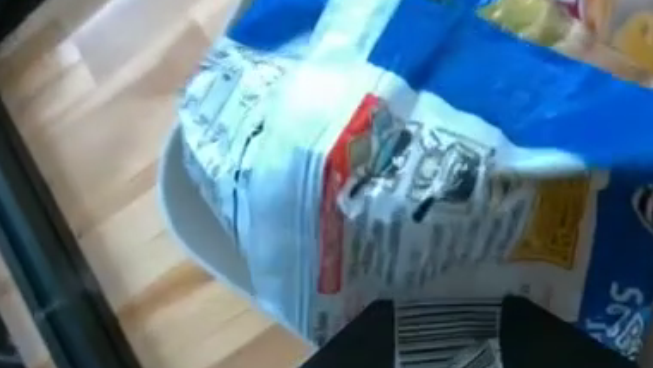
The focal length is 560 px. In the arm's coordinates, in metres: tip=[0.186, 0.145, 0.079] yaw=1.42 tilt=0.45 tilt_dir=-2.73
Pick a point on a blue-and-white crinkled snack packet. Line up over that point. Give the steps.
Blue-and-white crinkled snack packet: pixel (463, 167)
Going straight down, the gripper lands at: (448, 320)
Offset right in the image ≈ 0.008 m
Offset up in the image ≈ 0.026 m
Image right, in the arm's axes = (cos(yaw), sin(yaw)) = (cos(1.42), sin(1.42)) = (0.150, 0.989)
Image up, in the arm's axes = (-sin(yaw), cos(yaw)) = (-0.989, 0.150)
Move = offset right × image right + offset up × image up = 0.008 × (0.150, 0.989) + 0.026 × (-0.989, 0.150) = (-0.025, 0.012) m
Goal = tip + move = (0.186, 0.145) + (-0.025, 0.012) = (0.161, 0.157) m
Distance to move = √((-0.025)² + 0.012²) = 0.028 m
Lined up to begin with (within 0.02 m)? 0.028 ≥ 0.02, so no
